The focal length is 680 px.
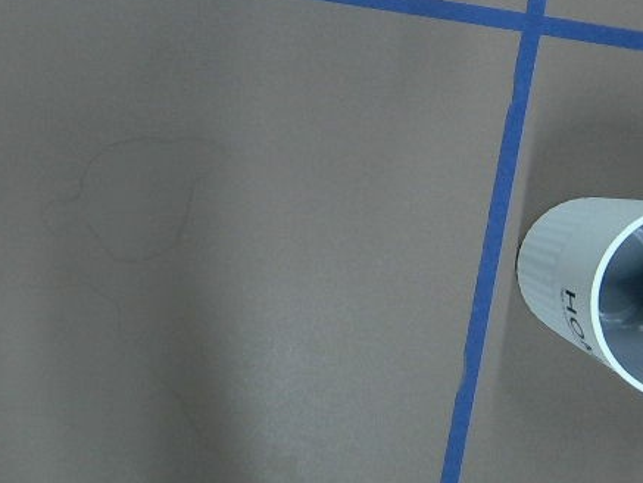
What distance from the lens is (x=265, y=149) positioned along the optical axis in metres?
0.37

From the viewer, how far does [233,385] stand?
0.39 metres

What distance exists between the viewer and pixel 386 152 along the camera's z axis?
375 millimetres

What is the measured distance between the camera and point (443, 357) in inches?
15.38

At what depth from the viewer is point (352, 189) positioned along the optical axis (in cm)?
37.6

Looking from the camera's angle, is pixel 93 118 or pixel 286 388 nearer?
pixel 93 118

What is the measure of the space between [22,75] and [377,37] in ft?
0.64

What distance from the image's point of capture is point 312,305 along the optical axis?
15.05 inches

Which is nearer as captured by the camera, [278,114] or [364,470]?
[278,114]

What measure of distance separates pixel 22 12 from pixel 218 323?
0.661 ft

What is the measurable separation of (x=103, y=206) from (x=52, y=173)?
0.03m

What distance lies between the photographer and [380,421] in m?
0.39

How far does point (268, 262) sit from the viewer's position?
378 millimetres

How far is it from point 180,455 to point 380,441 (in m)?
0.11

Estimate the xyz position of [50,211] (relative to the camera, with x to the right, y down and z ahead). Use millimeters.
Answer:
(-150, -16, 366)

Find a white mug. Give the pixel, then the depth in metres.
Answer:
[642,320], 0.382 metres

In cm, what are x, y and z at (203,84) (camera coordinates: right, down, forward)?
(-6.4, -8.6, 36.4)
